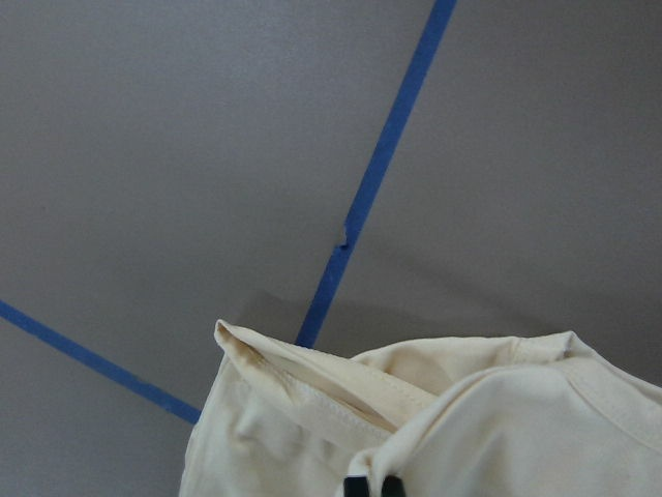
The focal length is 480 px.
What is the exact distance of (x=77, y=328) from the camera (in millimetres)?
299

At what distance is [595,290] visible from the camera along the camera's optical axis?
8.74 inches

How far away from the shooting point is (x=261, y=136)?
259 millimetres

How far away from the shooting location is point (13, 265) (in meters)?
0.309

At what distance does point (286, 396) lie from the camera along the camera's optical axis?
9.32 inches

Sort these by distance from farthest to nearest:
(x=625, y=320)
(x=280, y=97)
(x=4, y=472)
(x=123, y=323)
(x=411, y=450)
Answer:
(x=4, y=472) → (x=123, y=323) → (x=280, y=97) → (x=625, y=320) → (x=411, y=450)

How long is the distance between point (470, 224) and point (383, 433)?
0.108m

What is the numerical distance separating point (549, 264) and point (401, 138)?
9.4 cm

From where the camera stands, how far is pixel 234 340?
0.251 m

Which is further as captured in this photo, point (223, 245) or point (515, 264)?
point (223, 245)

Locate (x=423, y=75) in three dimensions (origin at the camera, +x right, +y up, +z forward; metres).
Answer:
(0.045, 0.086, 0.238)

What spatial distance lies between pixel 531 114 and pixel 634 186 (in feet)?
0.186

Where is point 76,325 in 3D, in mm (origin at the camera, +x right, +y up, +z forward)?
(-160, -49, 299)

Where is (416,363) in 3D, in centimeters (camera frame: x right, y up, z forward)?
(4.1, -5.7, 23.3)

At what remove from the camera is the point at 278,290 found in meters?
0.261

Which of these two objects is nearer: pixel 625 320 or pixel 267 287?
pixel 625 320

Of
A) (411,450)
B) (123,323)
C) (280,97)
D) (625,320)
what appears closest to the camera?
(411,450)

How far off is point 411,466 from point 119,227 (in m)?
0.212

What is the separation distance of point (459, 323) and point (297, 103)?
0.141m

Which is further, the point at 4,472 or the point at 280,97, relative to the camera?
the point at 4,472

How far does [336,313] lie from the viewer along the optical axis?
0.253 meters

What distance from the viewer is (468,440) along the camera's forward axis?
19.1cm

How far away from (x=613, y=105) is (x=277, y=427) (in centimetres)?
22.4
